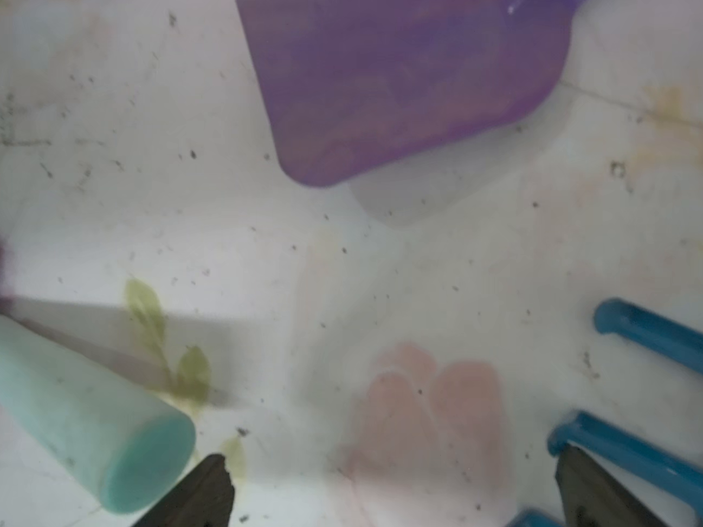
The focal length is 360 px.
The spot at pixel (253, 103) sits 127 mm from the camera.
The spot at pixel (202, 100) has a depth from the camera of 133 mm.
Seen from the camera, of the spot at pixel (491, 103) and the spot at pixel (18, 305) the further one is the spot at pixel (18, 305).
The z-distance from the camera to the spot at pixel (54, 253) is 153 mm.
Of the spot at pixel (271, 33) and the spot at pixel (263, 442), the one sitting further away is the spot at pixel (263, 442).
